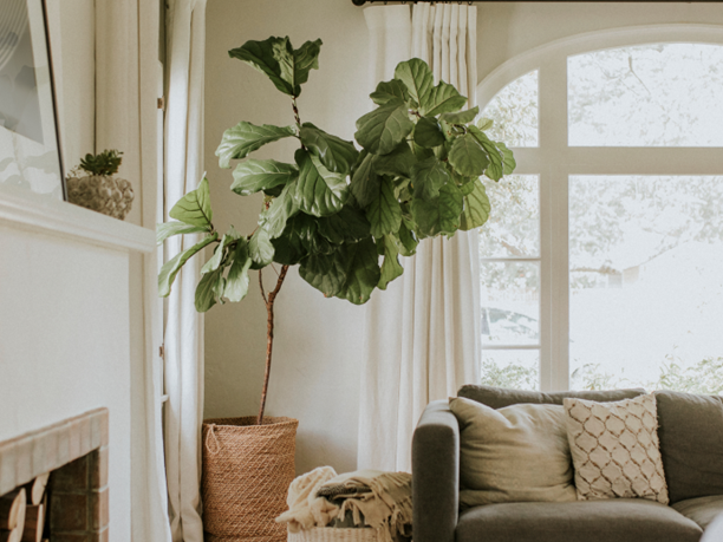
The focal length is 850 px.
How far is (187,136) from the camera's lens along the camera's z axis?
4081 mm

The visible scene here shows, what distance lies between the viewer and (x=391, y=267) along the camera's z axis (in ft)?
11.9

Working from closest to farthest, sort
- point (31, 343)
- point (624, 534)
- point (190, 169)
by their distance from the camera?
point (31, 343) < point (624, 534) < point (190, 169)

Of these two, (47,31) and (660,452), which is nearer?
(47,31)

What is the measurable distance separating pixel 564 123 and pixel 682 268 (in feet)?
3.41

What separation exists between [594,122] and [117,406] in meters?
3.41

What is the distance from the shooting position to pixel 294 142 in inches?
177

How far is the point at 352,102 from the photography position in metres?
4.56

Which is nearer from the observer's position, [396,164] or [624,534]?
[624,534]

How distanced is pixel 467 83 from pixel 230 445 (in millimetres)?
2210

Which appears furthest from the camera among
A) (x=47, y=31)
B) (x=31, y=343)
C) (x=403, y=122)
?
(x=403, y=122)

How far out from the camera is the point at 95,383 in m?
1.99

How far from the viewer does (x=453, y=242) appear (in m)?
4.34

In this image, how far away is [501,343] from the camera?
4664 millimetres

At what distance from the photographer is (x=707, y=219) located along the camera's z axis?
4.77 meters

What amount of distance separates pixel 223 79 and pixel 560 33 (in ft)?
6.06

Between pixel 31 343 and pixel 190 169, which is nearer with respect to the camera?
pixel 31 343

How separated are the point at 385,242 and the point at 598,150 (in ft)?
5.82

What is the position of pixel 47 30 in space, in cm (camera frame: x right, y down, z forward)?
(-82, -63, 216)

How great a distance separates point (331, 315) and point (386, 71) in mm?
1323

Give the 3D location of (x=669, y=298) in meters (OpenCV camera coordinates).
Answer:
(1.69, 0.15, 4.78)

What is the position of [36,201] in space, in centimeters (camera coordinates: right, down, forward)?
(-59, -13, 151)

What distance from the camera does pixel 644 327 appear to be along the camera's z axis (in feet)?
15.6
